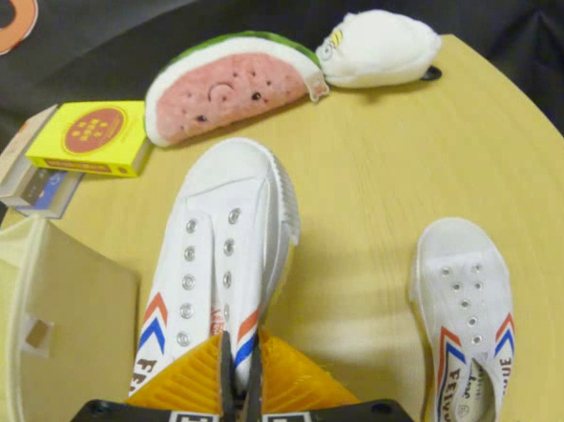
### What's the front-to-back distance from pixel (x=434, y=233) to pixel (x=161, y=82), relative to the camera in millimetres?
142 millimetres.

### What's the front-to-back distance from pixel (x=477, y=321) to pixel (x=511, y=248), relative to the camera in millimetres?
60 millimetres.

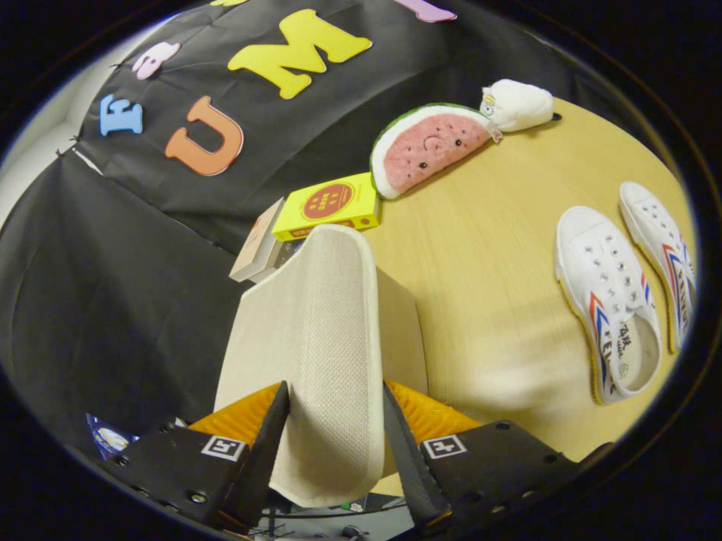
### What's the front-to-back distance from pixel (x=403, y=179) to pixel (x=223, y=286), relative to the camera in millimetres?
514 millimetres.

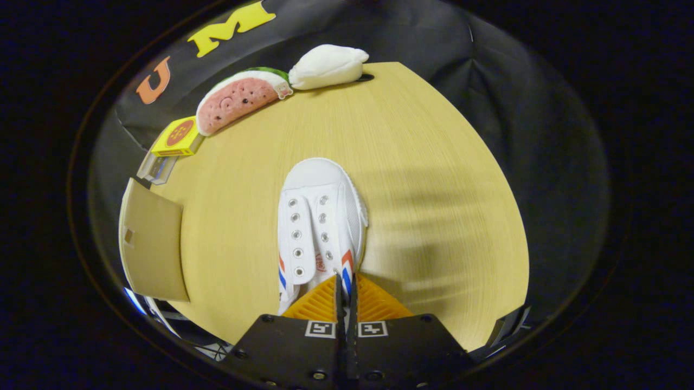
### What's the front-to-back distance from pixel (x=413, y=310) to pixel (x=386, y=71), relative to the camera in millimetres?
234 millimetres.

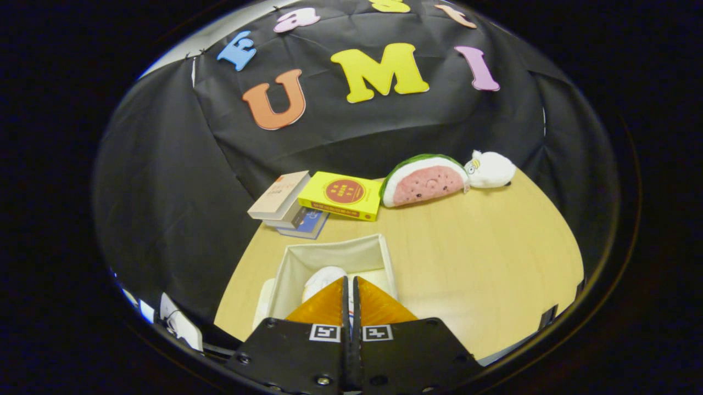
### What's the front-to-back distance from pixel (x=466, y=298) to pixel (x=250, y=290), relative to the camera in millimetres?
117 millimetres.

